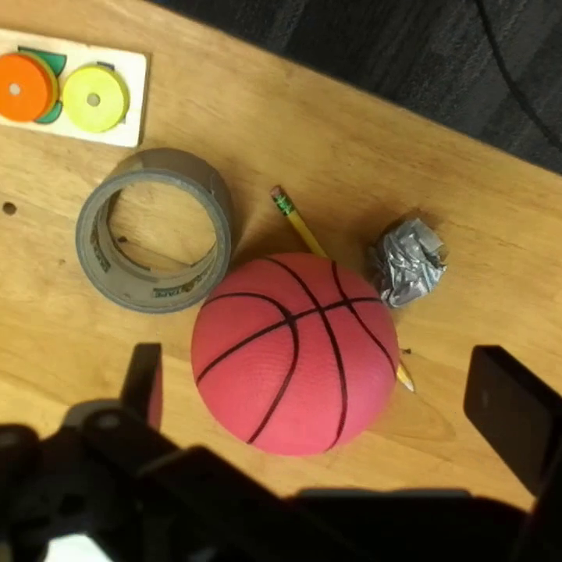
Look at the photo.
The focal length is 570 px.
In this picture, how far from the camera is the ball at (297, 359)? approximately 28cm
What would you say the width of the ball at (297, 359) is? approximately 11cm
